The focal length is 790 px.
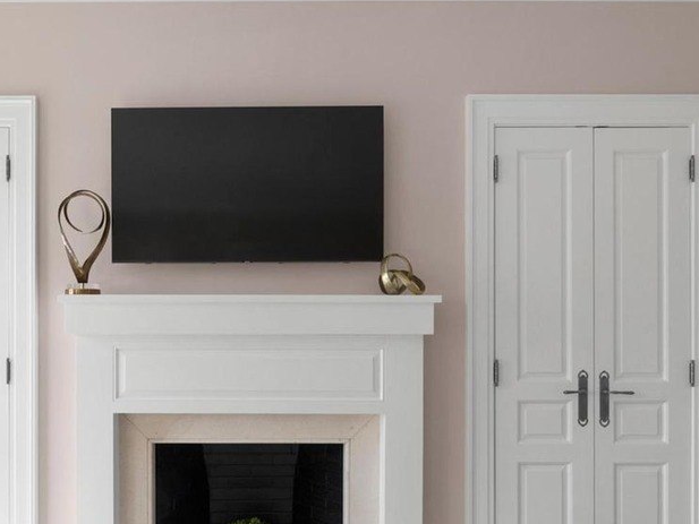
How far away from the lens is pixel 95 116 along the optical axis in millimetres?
3404

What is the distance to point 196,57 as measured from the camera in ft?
11.4

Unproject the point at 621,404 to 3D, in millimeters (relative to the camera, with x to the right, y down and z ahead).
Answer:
(1162, 625, 3555)

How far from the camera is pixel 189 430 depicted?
328 centimetres

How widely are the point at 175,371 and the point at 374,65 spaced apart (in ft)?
5.20

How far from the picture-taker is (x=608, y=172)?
11.9ft

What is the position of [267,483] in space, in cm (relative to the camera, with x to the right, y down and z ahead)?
(-39, 105, 366)

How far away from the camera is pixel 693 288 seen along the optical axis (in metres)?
3.62

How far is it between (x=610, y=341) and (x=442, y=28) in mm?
1534

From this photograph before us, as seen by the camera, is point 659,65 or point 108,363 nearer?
point 108,363

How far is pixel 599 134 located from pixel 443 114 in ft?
2.20

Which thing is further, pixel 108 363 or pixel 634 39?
pixel 634 39

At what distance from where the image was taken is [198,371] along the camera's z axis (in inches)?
126

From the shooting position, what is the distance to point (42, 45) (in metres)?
3.39

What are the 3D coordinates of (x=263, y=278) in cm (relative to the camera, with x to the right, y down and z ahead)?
(-38, 8, 344)

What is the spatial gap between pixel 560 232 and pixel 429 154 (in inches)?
25.7

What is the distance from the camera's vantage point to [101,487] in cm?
313

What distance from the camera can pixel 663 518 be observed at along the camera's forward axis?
3533 millimetres

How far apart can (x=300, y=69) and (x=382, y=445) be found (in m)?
1.66

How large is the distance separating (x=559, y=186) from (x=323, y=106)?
1.07 meters
